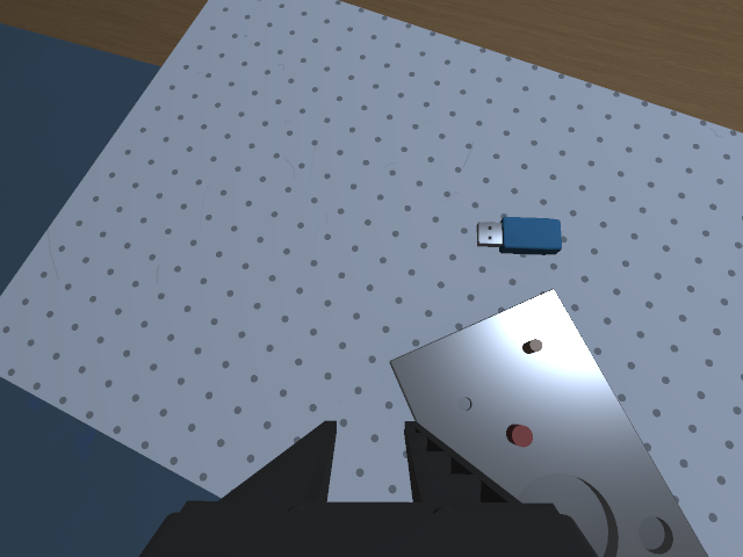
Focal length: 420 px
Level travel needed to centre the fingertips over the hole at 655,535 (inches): 4.8
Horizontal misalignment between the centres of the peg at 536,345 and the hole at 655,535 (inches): 3.4
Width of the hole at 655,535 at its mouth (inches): 0.5
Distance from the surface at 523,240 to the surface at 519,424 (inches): 3.4
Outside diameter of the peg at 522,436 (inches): 0.3
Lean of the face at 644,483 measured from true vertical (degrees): 90
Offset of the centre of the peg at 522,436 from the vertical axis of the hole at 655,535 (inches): 2.6
